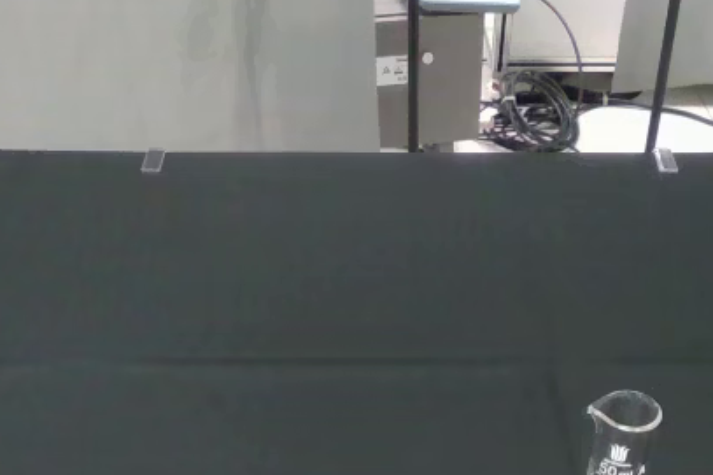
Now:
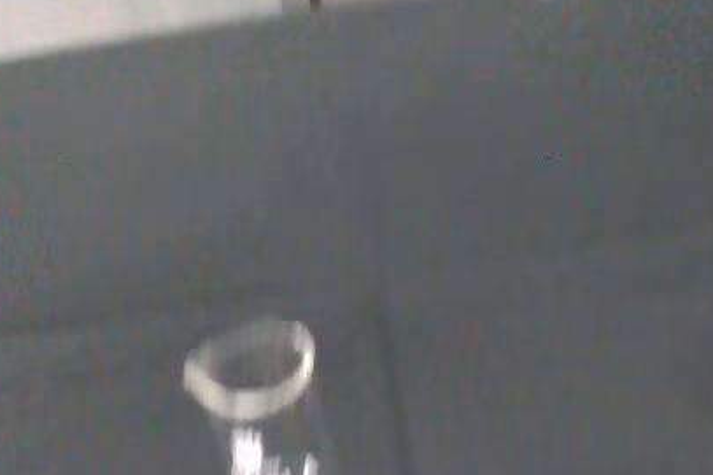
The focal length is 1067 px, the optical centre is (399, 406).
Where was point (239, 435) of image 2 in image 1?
[614, 445]
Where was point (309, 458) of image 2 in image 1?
[645, 462]
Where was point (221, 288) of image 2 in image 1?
[436, 347]
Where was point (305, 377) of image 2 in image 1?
[659, 417]
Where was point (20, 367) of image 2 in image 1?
[293, 382]
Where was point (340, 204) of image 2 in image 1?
[521, 297]
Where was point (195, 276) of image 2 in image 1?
[416, 335]
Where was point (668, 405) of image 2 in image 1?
out of view
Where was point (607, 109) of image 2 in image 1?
out of view
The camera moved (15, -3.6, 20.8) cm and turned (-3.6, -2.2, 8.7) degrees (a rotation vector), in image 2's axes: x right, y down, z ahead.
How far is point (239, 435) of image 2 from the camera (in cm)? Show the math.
Match in image 1: (614, 445)
Lens distortion: small
Corrected for the turn = (614, 445) rotated by (3.6, 2.2, -8.7) degrees = (655, 342)
Shift in x = 655 − 239 = 416 px
Pixels from centre = 655 − 399 = 256 px
Depth = (focal length × move right − pixels from centre × move ahead) / shift = (1067 × 15 − 256 × 20.8) / 416 = (16005 − 5324.8) / 416 = 10680.2 / 416 = 25.7 cm
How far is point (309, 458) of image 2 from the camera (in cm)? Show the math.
Match in image 1: (645, 462)
Lens distortion: small
Corrected for the turn = (645, 462) rotated by (3.6, 2.2, -8.7) degrees = (689, 354)
Shift in x = 689 − 309 = 380 px
Pixels from centre = 689 − 399 = 290 px
Depth = (focal length × move right − pixels from centre × move ahead) / shift = (1067 × 15 − 290 × 20.8) / 380 = (16005 − 6032) / 380 = 9973 / 380 = 26.2 cm
